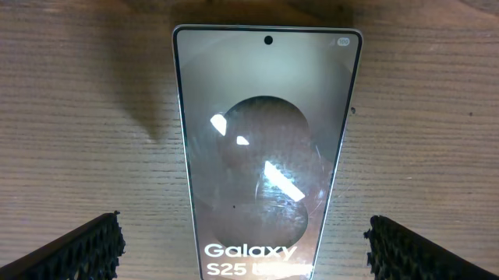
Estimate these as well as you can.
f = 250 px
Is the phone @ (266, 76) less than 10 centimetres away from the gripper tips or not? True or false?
true

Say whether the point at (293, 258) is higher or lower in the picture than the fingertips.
lower

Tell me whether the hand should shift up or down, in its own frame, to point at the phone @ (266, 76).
up

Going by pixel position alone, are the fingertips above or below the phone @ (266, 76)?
below

